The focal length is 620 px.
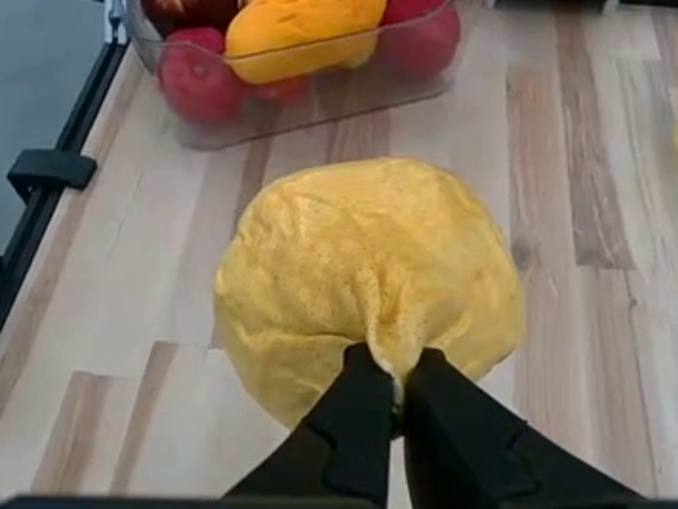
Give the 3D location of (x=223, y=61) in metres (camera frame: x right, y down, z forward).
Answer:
(-0.076, -0.127, 0.411)

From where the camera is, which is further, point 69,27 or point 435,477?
point 69,27

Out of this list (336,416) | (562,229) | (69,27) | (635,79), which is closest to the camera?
(336,416)

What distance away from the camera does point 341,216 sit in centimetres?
13.0

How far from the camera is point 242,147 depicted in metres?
0.47

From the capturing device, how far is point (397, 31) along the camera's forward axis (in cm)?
42.7

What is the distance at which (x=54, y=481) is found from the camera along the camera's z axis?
33.7cm

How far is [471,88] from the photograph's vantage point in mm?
505

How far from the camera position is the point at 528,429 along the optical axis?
7.3 cm

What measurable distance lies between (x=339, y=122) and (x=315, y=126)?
0.02 metres

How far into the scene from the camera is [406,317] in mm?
110

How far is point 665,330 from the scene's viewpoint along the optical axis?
1.275ft

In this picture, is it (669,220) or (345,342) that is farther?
(669,220)

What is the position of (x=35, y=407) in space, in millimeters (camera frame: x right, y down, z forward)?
(-179, 90, 360)

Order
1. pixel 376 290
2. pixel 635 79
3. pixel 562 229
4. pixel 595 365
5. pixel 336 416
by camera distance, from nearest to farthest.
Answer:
1. pixel 336 416
2. pixel 376 290
3. pixel 595 365
4. pixel 562 229
5. pixel 635 79

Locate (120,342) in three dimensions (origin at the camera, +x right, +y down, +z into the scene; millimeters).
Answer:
(-136, 55, 383)

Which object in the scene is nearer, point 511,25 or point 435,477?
point 435,477

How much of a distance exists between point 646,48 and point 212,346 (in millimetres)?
442

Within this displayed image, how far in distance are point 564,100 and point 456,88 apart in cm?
8.7

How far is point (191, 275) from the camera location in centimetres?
40.9

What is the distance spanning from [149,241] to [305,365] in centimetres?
32.4

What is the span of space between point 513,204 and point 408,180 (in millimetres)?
319

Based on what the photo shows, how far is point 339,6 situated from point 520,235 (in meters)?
0.20
